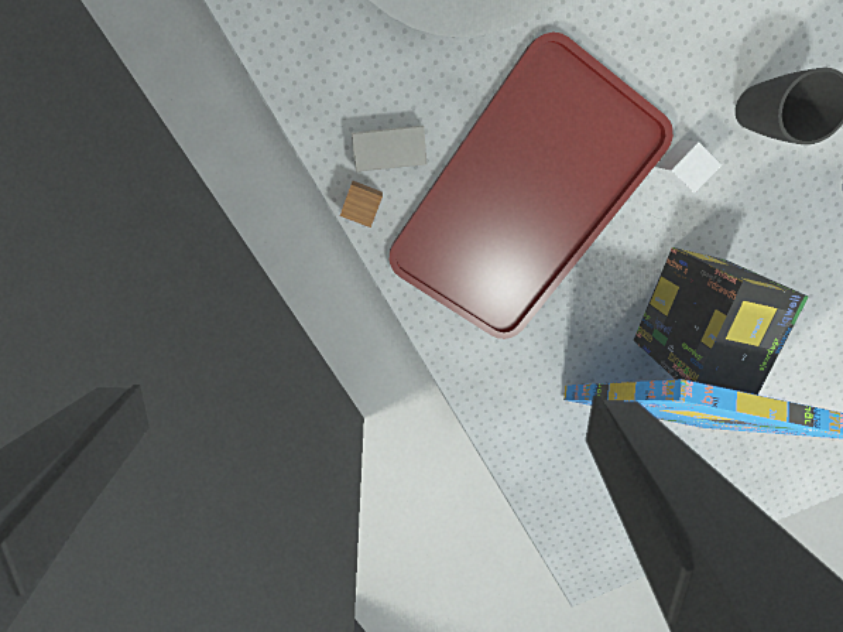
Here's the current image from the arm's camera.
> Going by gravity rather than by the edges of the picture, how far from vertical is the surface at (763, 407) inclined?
59°
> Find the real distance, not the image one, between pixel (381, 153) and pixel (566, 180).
0.158 metres
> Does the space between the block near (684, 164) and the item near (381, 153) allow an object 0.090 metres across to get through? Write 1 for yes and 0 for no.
1
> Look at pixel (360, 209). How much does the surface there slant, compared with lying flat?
0°
